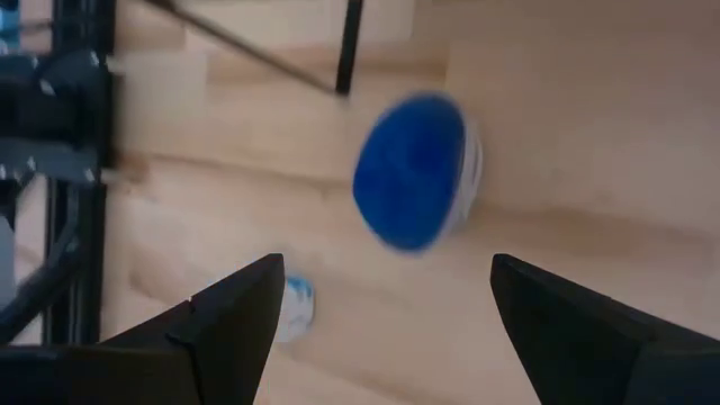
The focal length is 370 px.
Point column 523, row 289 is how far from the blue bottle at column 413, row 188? It comes to 2.3 inches.
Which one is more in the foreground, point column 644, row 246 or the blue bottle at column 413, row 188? The nearer one is the blue bottle at column 413, row 188.
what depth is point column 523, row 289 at Around 3.5 inches.
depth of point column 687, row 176 Somewhere near 6.8 inches.
